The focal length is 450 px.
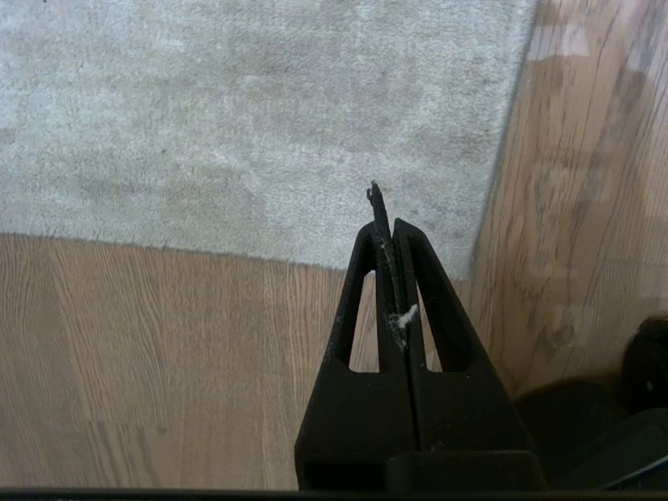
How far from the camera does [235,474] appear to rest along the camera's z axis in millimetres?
651

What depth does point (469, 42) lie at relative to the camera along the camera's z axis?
39.9 centimetres

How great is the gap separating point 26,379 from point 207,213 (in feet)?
1.223

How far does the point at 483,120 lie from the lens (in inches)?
16.64

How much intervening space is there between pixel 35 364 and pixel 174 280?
0.248 m

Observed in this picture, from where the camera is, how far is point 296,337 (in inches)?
21.66

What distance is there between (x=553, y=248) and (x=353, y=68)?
285 mm

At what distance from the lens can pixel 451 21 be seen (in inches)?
15.55

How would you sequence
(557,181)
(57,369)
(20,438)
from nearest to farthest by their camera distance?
(557,181)
(57,369)
(20,438)

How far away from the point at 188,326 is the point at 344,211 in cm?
24.6

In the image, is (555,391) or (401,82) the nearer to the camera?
(401,82)

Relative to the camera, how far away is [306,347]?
0.556m

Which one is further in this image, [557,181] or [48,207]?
[48,207]

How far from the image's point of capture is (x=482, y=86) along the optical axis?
16.23 inches

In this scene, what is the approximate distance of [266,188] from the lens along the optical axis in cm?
47.0

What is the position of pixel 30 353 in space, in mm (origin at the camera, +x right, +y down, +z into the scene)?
(-394, 135, 596)

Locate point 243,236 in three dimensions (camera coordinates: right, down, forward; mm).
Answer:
(-98, -14, 492)

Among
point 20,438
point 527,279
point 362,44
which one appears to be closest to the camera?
point 362,44

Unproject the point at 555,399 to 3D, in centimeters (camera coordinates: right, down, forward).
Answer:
(26.4, 17.7, 52.0)

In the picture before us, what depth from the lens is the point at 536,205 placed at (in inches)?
18.32

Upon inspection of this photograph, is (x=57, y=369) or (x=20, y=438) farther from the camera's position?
(x=20, y=438)

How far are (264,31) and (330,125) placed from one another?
102 mm

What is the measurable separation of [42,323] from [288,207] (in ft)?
1.185
